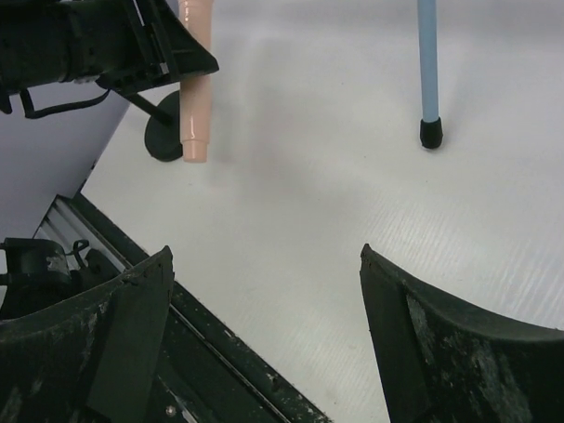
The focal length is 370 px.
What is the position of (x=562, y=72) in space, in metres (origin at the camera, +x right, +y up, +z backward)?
(0.233, 0.115, -0.300)

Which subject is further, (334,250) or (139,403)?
(334,250)

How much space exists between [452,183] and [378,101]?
12.2cm

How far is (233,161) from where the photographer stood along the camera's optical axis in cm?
46.6

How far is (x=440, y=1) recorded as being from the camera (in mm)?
381

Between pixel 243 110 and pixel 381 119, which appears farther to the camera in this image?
pixel 243 110

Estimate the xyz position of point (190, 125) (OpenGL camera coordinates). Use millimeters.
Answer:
(-96, 89, -381)

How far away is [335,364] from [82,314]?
27.9 centimetres

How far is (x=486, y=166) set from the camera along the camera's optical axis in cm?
30.8

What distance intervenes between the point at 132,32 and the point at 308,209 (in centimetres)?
23.0

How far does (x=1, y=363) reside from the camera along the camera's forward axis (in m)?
0.057

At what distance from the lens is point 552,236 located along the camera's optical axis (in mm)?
269

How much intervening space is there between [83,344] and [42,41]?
26.4cm

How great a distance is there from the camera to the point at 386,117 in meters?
0.373

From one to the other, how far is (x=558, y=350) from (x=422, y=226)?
290mm

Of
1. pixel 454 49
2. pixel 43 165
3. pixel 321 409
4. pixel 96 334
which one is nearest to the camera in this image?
pixel 96 334

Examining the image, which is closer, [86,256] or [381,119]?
[381,119]

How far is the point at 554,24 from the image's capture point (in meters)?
0.315

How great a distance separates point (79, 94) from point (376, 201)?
0.560 meters

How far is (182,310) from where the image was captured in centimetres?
43.4

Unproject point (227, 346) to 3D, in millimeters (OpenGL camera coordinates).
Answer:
(-58, -143, -386)

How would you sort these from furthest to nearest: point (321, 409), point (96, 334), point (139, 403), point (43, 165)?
point (43, 165) → point (321, 409) → point (139, 403) → point (96, 334)

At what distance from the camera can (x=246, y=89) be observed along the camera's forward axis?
19.56 inches
